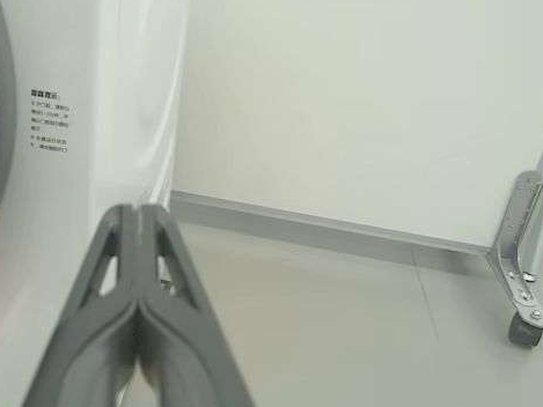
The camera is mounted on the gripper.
Of the point at (312,391) and the point at (452,50), the one sitting further away is the point at (452,50).
Of the point at (119,105) and the point at (384,293), the one sitting further away is the point at (384,293).
From where the picture was taken, the point at (540,125) is about 43.1 inches away.
The estimated depth of the point at (507,198) from the camera is 44.8 inches.
The camera is separated from the point at (331,104) by 40.8 inches.
